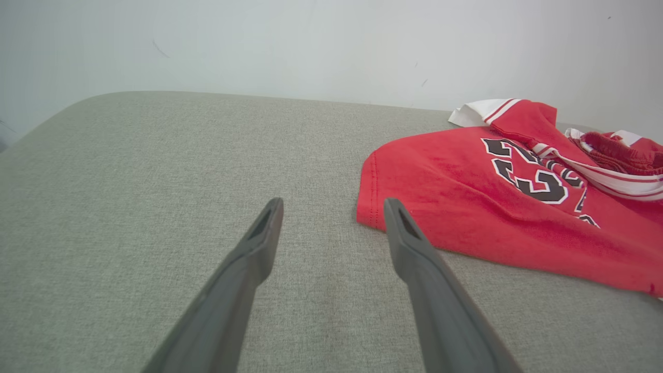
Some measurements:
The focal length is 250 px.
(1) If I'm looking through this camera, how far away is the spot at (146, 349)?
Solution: Around 5.8 inches.
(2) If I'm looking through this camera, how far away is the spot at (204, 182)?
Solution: Around 9.4 inches.
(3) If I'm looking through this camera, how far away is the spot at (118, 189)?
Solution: Around 8.8 inches.
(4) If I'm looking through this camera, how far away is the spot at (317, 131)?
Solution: Around 12.7 inches.
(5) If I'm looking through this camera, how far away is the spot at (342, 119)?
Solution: Around 14.1 inches.
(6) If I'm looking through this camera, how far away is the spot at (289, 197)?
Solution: Around 9.2 inches.
